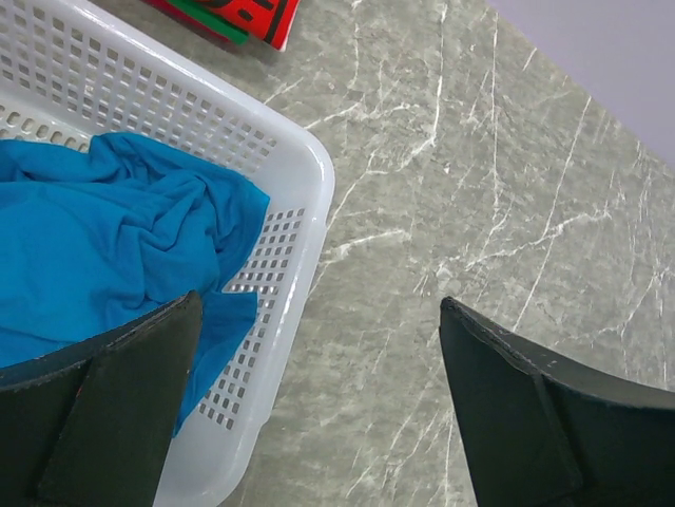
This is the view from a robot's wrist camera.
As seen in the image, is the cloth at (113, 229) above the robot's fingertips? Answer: yes
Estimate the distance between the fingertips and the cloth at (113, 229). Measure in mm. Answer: 175 mm
